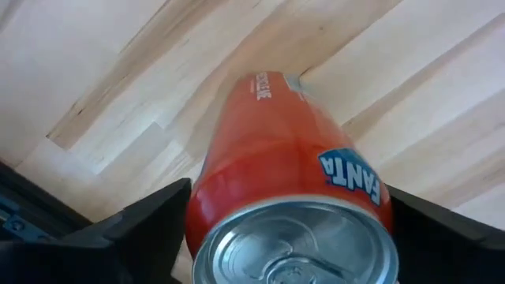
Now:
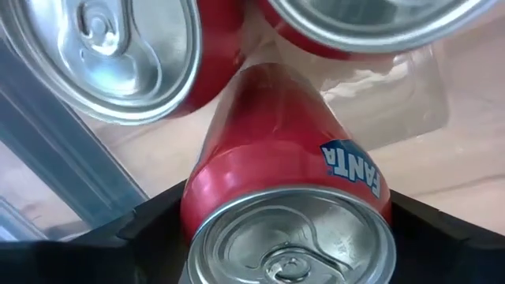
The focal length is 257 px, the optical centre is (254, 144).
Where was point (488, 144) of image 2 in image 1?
out of view
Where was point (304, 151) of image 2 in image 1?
moved
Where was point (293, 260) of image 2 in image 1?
moved
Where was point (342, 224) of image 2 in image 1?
moved
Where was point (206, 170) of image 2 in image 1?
moved
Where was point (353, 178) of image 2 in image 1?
on the gripper
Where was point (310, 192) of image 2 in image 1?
moved
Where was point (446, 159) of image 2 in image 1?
out of view
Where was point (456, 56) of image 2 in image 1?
out of view
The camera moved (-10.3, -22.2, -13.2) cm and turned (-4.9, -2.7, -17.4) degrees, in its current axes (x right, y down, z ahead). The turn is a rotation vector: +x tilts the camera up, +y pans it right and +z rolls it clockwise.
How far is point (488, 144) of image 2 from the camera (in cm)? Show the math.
Match in image 1: out of view, so can't triangulate
Estimated depth ≈ 18.4 cm
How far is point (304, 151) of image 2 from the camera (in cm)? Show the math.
Match in image 1: it moved, so can't triangulate
Estimated depth ≈ 6.5 cm
